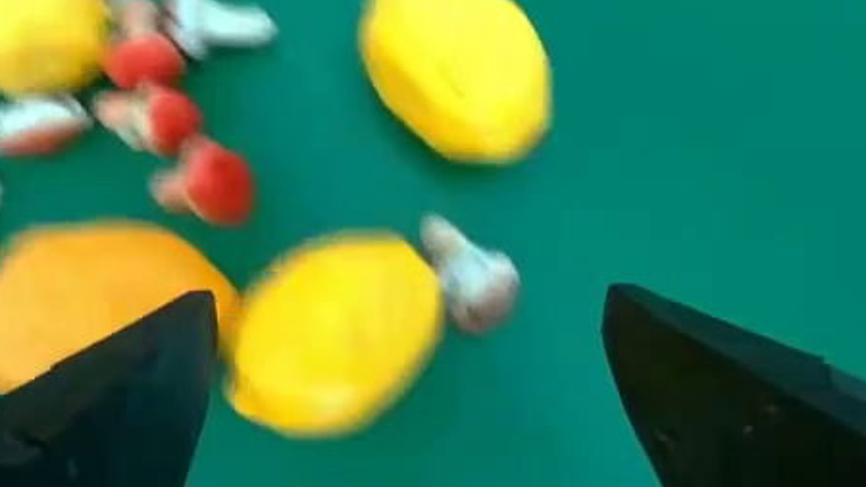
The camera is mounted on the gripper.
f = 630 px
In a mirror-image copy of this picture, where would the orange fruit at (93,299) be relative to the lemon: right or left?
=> right
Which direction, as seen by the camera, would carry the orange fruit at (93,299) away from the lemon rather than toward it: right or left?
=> left
